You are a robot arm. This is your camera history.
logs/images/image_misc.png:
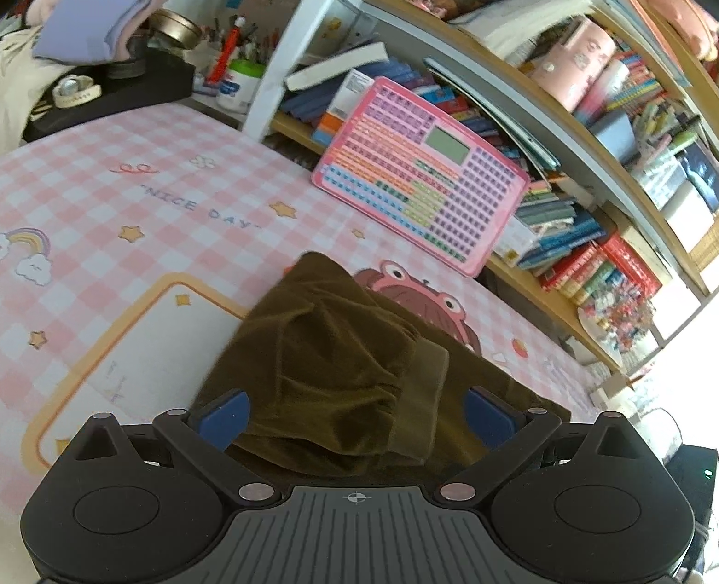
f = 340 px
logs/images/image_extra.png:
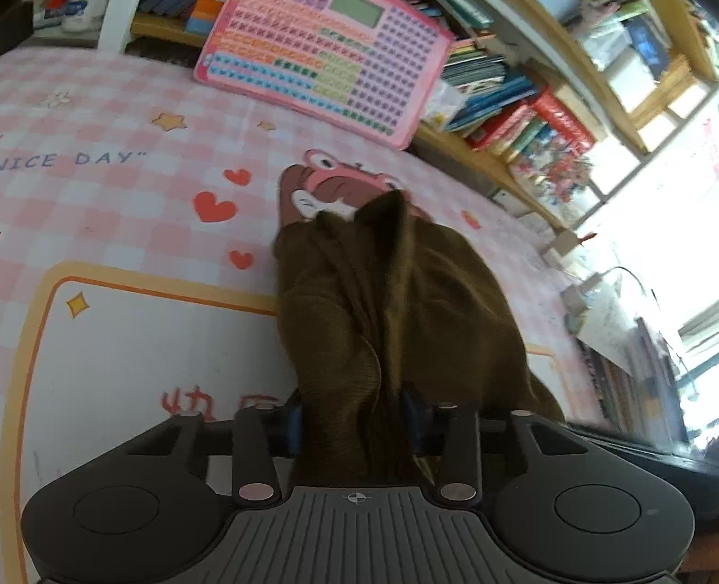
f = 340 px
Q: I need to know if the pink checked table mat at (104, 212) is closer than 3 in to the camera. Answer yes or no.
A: no
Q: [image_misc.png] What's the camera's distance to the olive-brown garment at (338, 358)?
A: roughly 8.9 in
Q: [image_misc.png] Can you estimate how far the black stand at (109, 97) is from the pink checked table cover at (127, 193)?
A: roughly 9.7 in
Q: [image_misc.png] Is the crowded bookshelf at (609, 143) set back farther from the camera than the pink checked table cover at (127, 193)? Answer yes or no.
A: yes
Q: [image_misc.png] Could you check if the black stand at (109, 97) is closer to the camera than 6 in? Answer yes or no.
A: no
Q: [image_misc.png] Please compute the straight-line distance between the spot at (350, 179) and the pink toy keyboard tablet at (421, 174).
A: roughly 4.4 in
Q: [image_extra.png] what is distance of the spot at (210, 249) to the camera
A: roughly 8.2 in
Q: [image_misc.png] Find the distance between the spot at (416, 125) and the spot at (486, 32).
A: roughly 7.7 in
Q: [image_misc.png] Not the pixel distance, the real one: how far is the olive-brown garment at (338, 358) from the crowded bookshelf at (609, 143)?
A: roughly 20.9 in
